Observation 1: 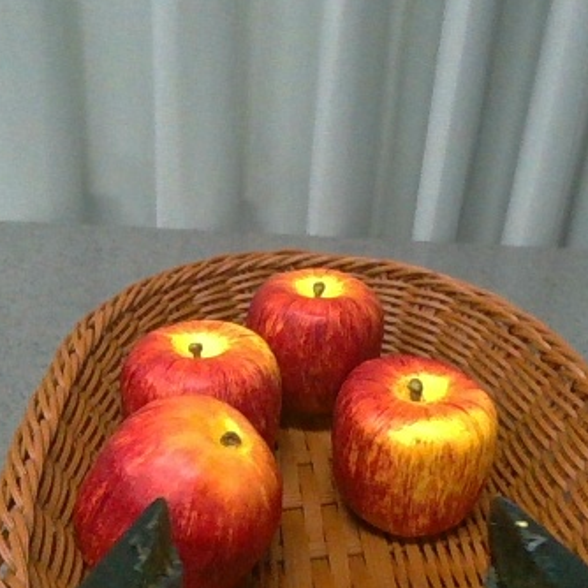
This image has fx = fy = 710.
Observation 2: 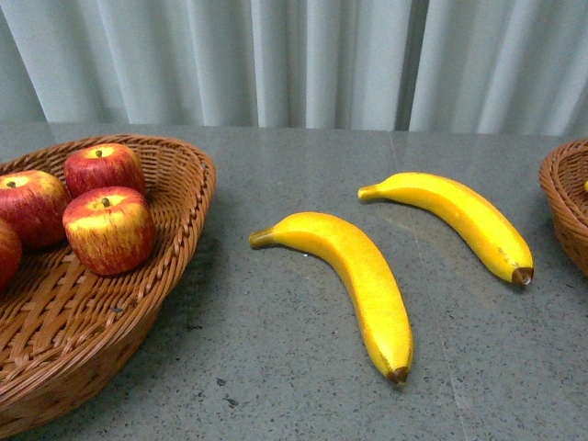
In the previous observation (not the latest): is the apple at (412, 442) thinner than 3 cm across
No
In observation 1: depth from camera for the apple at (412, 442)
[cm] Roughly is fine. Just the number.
27
